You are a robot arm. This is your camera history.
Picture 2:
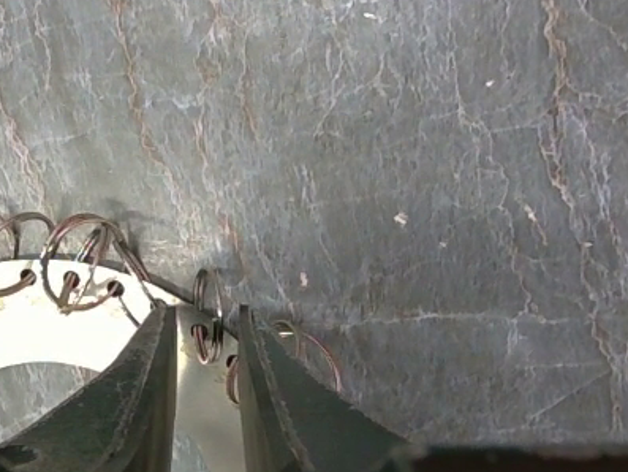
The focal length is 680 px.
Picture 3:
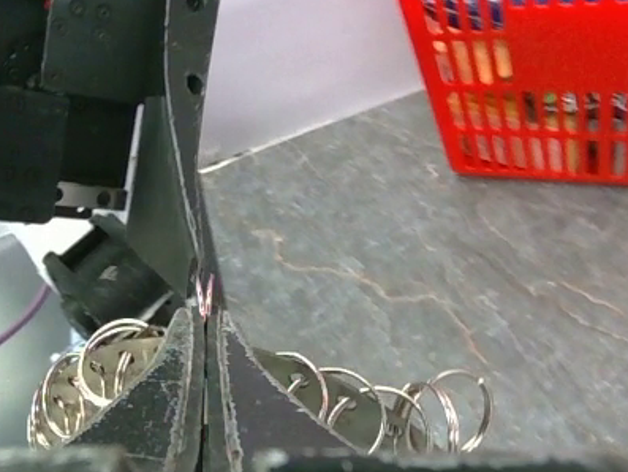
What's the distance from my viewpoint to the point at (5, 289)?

The depth is 70.6 cm.

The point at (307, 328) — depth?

I'd estimate 58.7 cm.

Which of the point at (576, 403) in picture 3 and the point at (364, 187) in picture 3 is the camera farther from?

The point at (364, 187) in picture 3 sits farther back.

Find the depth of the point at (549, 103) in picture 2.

The camera is 15.2 cm from the point at (549, 103) in picture 2.

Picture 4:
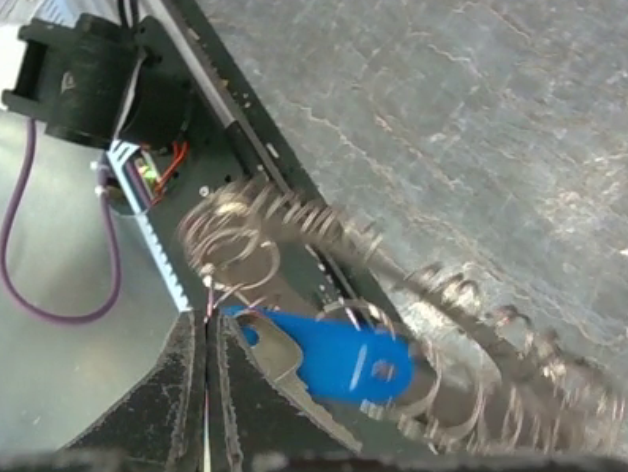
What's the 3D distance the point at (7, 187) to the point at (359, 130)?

My estimate is 42.8 cm.

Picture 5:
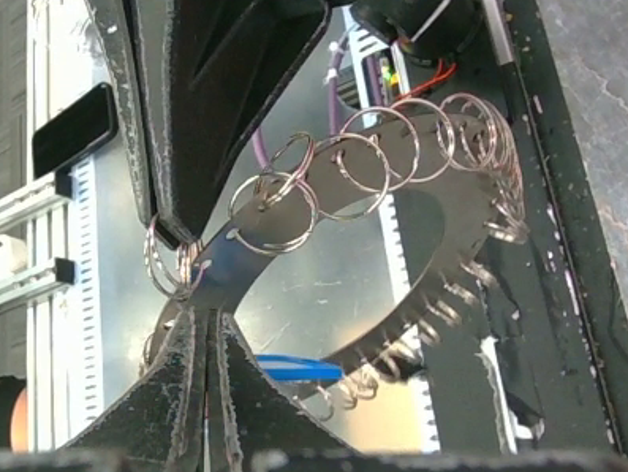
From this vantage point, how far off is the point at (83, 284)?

Depth: 75.0 cm.

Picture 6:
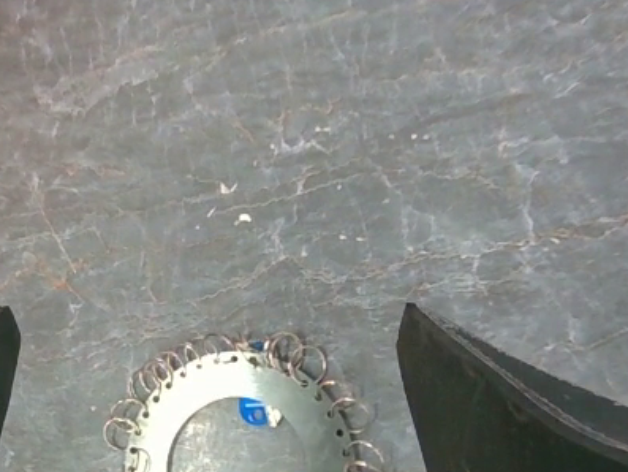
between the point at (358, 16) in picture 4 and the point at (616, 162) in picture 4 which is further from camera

The point at (358, 16) in picture 4, I'd say.

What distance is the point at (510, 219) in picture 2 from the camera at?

Somewhere near 15.7 cm.

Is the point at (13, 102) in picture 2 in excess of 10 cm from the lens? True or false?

True

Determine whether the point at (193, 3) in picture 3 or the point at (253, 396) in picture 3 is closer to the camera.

The point at (253, 396) in picture 3 is closest.

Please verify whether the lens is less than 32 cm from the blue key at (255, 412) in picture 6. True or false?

False

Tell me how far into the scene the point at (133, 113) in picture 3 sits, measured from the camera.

Approximately 26.1 cm.

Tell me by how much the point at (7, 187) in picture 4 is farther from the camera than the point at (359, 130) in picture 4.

Roughly 22.6 cm.

